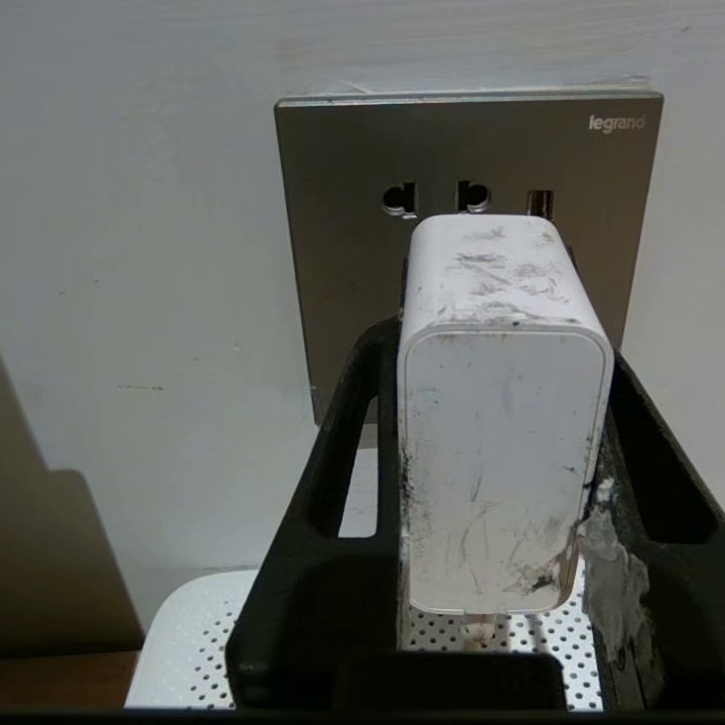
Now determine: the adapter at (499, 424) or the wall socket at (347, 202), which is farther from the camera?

The wall socket.

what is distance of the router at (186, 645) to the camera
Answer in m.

0.208 m.

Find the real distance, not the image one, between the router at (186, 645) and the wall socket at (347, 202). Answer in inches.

5.9 in.

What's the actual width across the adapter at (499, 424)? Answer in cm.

3.0 cm.

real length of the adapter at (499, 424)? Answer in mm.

71 mm.

